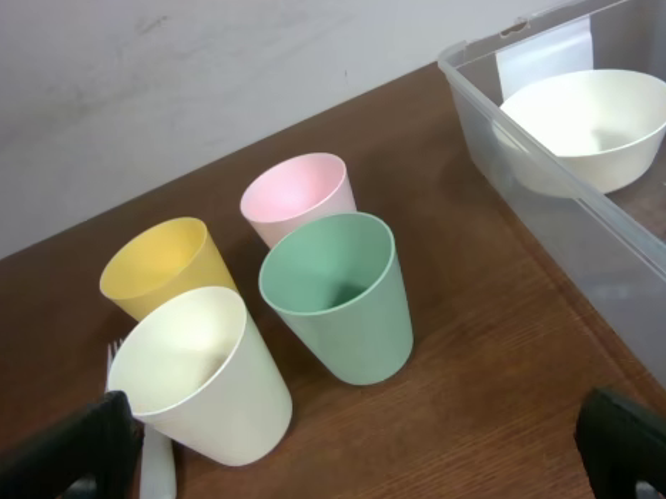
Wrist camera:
estimated depth of the spot at (421, 117) - 50.5 centimetres
the spot at (297, 287) depth from viewpoint - 28.6 centimetres
3D dist the spot at (428, 97) to the spot at (478, 348) - 35.5 centimetres
